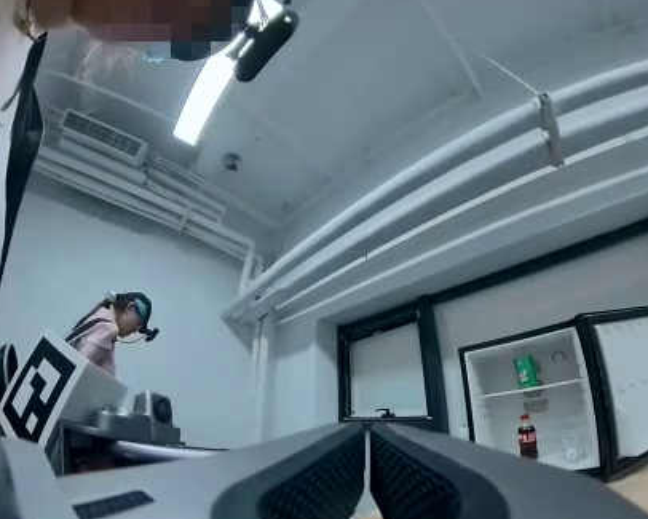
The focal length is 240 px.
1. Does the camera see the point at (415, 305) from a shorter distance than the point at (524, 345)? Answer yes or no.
No
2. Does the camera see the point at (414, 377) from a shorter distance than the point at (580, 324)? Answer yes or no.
No
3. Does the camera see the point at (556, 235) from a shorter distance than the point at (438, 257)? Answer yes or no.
Yes
